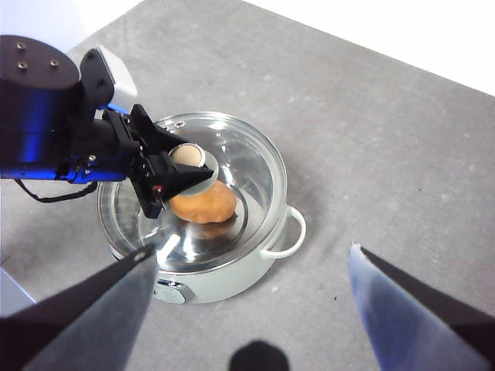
Query: how far ahead along the gripper direction is the potato at (203,203)
A) 151 mm
B) 309 mm
Result: B) 309 mm
Query: How far is the potato at (203,203) laterally from where the fingertips are?
A) left by 66 mm
B) right by 66 mm
Result: A) left by 66 mm
